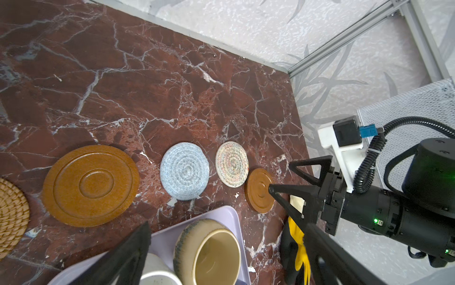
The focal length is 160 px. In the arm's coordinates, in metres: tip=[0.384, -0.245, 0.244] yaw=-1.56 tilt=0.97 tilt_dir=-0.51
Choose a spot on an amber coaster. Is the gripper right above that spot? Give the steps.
Amber coaster: pixel (90, 185)
Where the gripper would land: (143, 213)
Offset right in the picture: about -0.078 m
Offset up in the picture: about 0.039 m
Picture right, in the arm's axes = (cos(yaw), sin(yaw)) = (cos(-1.56), sin(-1.56)) = (0.011, -1.000)
Picture up, in the arm's axes = (-sin(yaw), cos(yaw)) = (1.000, 0.011)
Move = offset right * picture right + offset up * picture up = -0.078 * (0.011, -1.000) + 0.039 * (1.000, 0.011) = (0.038, 0.078) m
Target = tip + move = (0.384, -0.245) + (0.038, 0.078) = (0.422, -0.167) m
Length of the move = sqrt(0.038^2 + 0.078^2) = 0.087 m
Lined up (within 0.02 m)? 0.087 >= 0.02, so no
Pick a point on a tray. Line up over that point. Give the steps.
Tray: pixel (165, 238)
Where the gripper would land: (143, 213)
Offset right in the picture: about 0.040 m
Offset up in the picture: about -0.038 m
Picture right, in the arm's axes = (cos(yaw), sin(yaw)) = (cos(-1.56), sin(-1.56)) = (0.011, -1.000)
Picture up, in the arm's axes = (-sin(yaw), cos(yaw)) = (1.000, 0.011)
Move = offset right * picture right + offset up * picture up = 0.040 * (0.011, -1.000) + (-0.038) * (1.000, 0.011) = (-0.038, -0.040) m
Target = tip + move = (0.384, -0.245) + (-0.038, -0.040) = (0.346, -0.285) m
Length of the move = sqrt((-0.038)^2 + (-0.040)^2) = 0.055 m
Lined up to begin with (within 0.02 m)? 0.055 >= 0.02, so no
